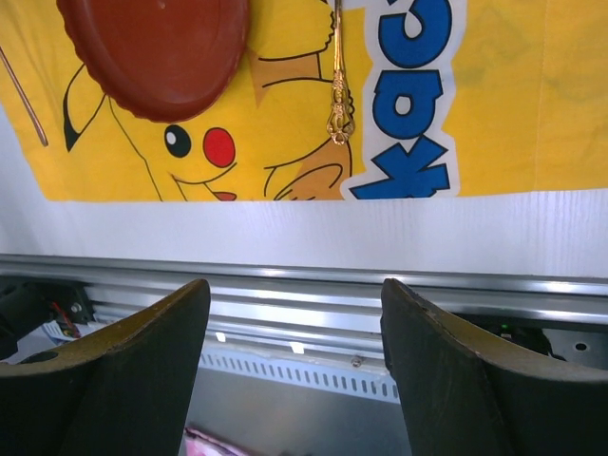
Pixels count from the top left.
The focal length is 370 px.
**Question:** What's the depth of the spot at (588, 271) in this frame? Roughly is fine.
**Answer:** I'd estimate 26 cm.

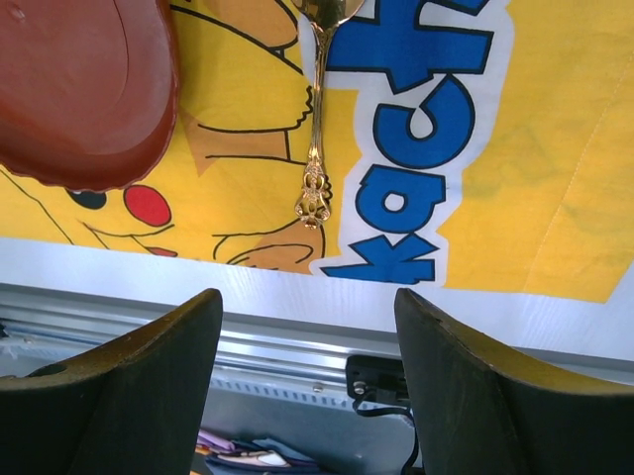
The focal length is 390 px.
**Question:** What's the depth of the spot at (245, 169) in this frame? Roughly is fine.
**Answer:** I'd estimate 21 cm.

